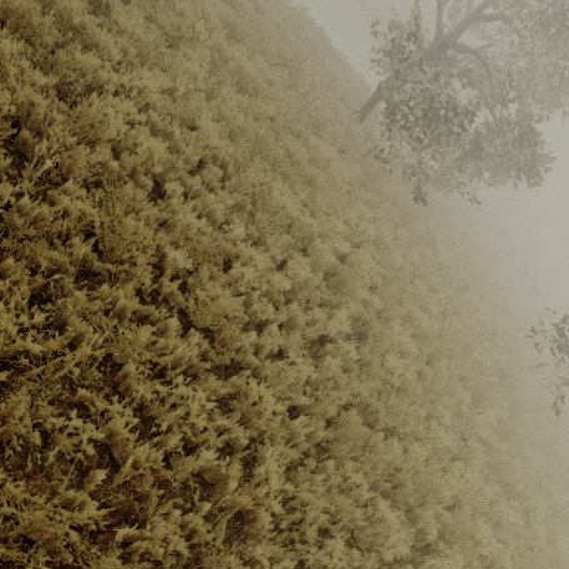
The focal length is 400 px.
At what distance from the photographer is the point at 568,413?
1529 cm

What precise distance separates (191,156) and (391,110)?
7.48 meters

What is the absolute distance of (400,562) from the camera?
5.15 m

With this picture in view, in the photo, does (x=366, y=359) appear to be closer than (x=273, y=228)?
Yes

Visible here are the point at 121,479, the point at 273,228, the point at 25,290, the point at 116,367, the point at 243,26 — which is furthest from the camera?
the point at 243,26

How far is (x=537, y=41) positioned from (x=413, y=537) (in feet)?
43.7

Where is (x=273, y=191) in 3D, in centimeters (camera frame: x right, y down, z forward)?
(-16, -162, 736)

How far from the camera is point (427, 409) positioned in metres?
7.64

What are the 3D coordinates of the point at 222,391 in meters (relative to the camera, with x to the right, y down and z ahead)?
(-0.69, 1.24, 4.55)

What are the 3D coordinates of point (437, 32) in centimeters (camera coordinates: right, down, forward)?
(532, -853, 1410)

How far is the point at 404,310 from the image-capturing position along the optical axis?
850 cm

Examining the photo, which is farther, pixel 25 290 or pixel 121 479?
pixel 25 290

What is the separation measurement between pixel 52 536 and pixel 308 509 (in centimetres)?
229

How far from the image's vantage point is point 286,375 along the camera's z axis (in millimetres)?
5053

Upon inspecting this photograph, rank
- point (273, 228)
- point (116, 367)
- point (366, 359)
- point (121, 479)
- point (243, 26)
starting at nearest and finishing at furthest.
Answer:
1. point (121, 479)
2. point (116, 367)
3. point (366, 359)
4. point (273, 228)
5. point (243, 26)

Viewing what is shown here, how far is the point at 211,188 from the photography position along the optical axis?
6927 millimetres

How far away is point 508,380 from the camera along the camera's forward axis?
37.9 feet

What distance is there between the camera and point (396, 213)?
13084mm

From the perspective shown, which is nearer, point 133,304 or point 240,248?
point 133,304

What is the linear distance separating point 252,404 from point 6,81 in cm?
457

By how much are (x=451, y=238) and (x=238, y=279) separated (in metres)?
15.1
